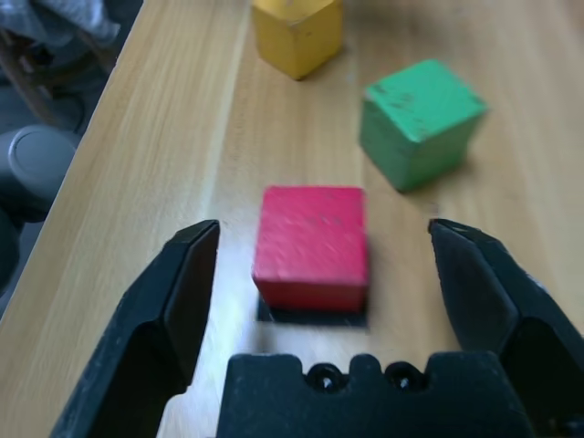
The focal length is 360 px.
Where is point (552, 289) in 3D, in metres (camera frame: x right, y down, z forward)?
(0.109, 0.029, 0.146)

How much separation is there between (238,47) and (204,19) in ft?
0.155

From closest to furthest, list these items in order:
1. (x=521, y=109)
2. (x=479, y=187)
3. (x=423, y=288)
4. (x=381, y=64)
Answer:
(x=423, y=288)
(x=479, y=187)
(x=521, y=109)
(x=381, y=64)

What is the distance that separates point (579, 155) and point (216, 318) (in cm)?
19.2

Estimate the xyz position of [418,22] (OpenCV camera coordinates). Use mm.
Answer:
(89, -133, 240)

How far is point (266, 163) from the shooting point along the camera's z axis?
0.194m

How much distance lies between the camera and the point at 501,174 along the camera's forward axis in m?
0.175

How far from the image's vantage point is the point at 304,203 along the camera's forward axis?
0.135 m

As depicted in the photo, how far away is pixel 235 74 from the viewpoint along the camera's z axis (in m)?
0.233

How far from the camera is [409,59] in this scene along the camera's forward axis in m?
0.223

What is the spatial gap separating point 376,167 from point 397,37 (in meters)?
0.108

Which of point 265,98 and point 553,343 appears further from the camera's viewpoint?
point 265,98

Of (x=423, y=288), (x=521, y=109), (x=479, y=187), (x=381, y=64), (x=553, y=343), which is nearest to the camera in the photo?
(x=553, y=343)

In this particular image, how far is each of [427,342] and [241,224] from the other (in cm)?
9.8

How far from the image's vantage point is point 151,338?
0.263ft

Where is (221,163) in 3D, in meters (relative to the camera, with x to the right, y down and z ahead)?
(-0.036, -0.030, 0.198)

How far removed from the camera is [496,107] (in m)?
0.197

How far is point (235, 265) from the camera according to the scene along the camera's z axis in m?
0.167

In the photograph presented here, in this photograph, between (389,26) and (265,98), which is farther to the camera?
(389,26)

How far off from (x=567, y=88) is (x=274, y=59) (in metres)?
0.170

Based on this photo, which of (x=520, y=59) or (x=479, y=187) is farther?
(x=520, y=59)

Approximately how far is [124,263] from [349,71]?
17.1 centimetres

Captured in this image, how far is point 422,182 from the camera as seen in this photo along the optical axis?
177 millimetres
